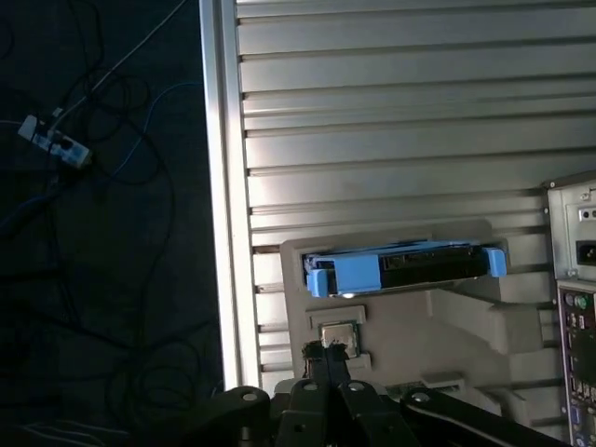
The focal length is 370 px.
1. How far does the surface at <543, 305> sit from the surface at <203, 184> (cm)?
roughly 100.6 cm
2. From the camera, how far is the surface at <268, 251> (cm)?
It's roughly 37.4 cm from the lens.
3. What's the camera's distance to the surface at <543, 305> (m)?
0.378 m from the camera.
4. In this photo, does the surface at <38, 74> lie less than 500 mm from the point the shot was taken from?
nope
